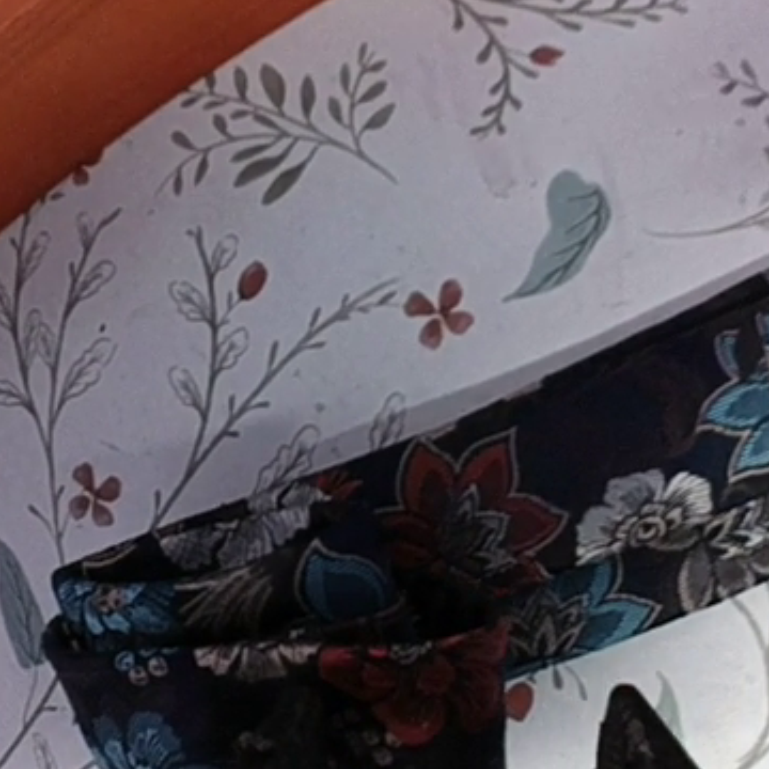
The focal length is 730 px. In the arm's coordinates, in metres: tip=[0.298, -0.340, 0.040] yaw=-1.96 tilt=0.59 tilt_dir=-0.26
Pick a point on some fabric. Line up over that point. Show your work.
Fabric: pixel (746, 438)
Where the gripper would land: (463, 717)
Offset right in the picture ≈ 0.046 m
Offset up in the picture ≈ 0.040 m
Picture right, in the arm's axes = (cos(yaw), sin(yaw)) = (cos(-1.96), sin(-1.96)) = (-0.379, -0.925)
Picture up, in the arm's axes = (-sin(yaw), cos(yaw)) = (0.925, -0.379)
Move = offset right × picture right + offset up × picture up = 0.046 × (-0.379, -0.925) + 0.040 × (0.925, -0.379) = (0.020, -0.058) m
Goal = tip + move = (0.298, -0.340) + (0.020, -0.058) = (0.318, -0.398) m
Distance to move = √(0.020² + (-0.058)²) = 0.061 m
Already lined up (within 0.02 m)? 0.061 ≥ 0.02, so no
